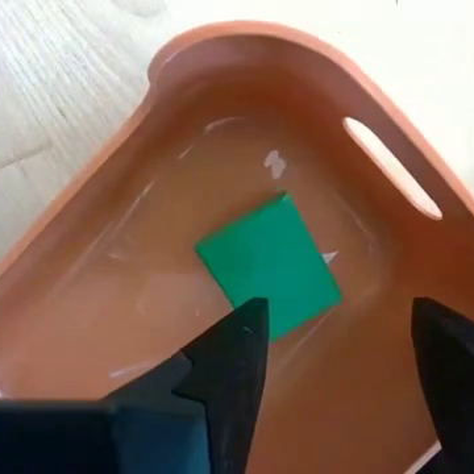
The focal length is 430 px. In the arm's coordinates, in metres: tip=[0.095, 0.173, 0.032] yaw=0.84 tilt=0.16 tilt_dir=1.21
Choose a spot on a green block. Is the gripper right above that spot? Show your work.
Green block: pixel (261, 256)
Going straight down, the gripper lands at: (318, 265)
Gap right in the picture ≈ -0.018 m
Gap up in the picture ≈ 0.004 m
Picture right, in the arm's axes = (cos(yaw), sin(yaw)) = (cos(0.84), sin(0.84)) = (0.667, 0.745)
Picture up, in the arm's axes = (-sin(yaw), cos(yaw)) = (-0.745, 0.667)
Move = gap right * picture right + gap up * picture up = -0.018 * (0.667, 0.745) + 0.004 * (-0.745, 0.667) = (-0.015, -0.011) m
Target = tip + move = (0.095, 0.173) + (-0.015, -0.011) = (0.080, 0.162) m
Length of the move = sqrt((-0.015)^2 + (-0.011)^2) = 0.019 m
Lined up (within 0.02 m)? 0.019 < 0.02, so yes
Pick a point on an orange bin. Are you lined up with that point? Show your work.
Orange bin: pixel (100, 295)
Going straight down, the gripper lands at: (318, 265)
Gap right in the picture ≈ -0.071 m
Gap up in the picture ≈ -0.008 m
Picture right, in the arm's axes = (cos(yaw), sin(yaw)) = (cos(0.84), sin(0.84)) = (0.667, 0.745)
Picture up, in the arm's axes = (-sin(yaw), cos(yaw)) = (-0.745, 0.667)
Move = gap right * picture right + gap up * picture up = -0.071 * (0.667, 0.745) + (-0.008) * (-0.745, 0.667) = (-0.041, -0.058) m
Target = tip + move = (0.095, 0.173) + (-0.041, -0.058) = (0.054, 0.115) m
Length of the move = sqrt((-0.041)^2 + (-0.058)^2) = 0.071 m
Lined up (within 0.02 m)? 0.071 >= 0.02, so no
